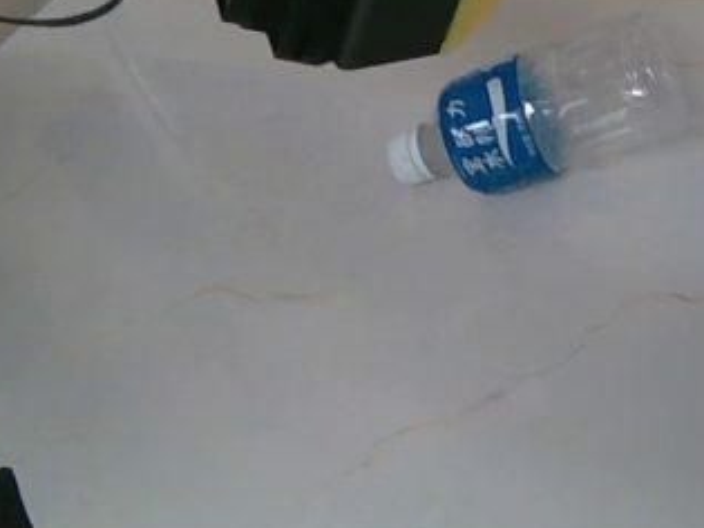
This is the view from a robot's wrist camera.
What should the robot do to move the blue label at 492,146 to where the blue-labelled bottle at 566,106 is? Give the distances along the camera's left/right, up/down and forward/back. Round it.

0.04 metres to the right, then 0.02 metres up, then 0.00 metres back

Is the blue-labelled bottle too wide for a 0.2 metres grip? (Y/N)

N

